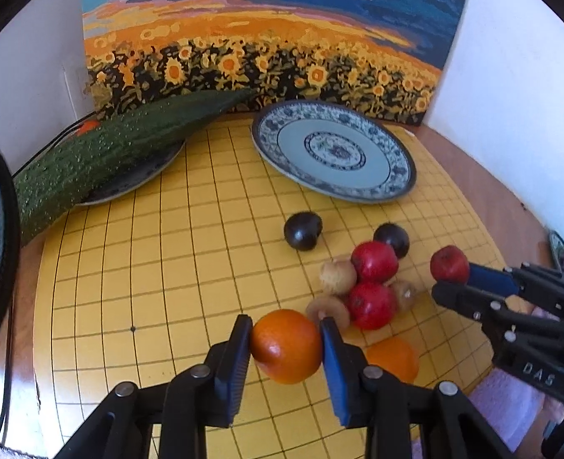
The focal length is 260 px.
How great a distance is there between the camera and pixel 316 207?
0.688 feet

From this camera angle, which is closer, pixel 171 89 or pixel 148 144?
pixel 148 144

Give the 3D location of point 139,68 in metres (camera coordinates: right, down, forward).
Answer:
(-0.157, -0.185, 0.209)

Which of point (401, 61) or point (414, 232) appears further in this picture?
point (401, 61)

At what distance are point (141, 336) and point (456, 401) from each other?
0.160 m

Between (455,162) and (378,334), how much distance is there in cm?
34.5

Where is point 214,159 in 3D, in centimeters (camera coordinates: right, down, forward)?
(-6.3, -6.7, 22.9)

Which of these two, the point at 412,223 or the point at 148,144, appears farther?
the point at 412,223

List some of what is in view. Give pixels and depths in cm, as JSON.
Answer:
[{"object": "orange", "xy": [286, 346], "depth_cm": 9.4}]

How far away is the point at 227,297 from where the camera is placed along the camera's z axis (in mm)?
152

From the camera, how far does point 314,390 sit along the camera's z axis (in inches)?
4.89

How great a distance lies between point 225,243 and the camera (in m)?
0.176

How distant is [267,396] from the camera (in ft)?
0.390

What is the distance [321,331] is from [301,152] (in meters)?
0.182

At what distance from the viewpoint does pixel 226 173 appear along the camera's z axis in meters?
0.219

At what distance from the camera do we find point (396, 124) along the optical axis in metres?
0.364

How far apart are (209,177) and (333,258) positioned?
12.5 centimetres

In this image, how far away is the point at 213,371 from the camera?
74 mm
